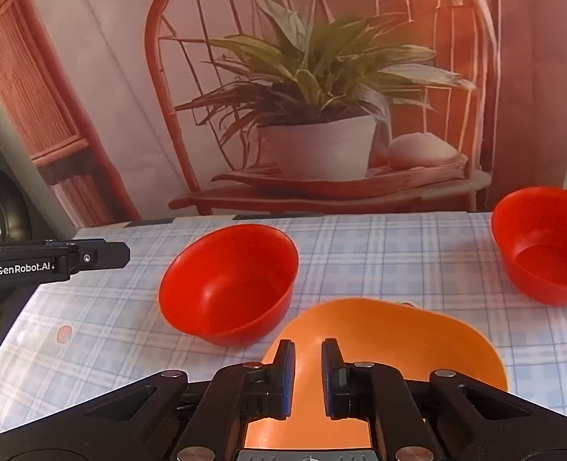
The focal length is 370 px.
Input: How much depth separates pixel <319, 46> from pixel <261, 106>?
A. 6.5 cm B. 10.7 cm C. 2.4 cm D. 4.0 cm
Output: A
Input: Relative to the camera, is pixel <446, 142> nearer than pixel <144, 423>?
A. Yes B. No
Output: B
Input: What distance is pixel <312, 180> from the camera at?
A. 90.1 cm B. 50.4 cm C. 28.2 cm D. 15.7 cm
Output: B
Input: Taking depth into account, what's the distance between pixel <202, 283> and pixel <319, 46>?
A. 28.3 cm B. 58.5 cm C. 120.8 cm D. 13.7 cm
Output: A
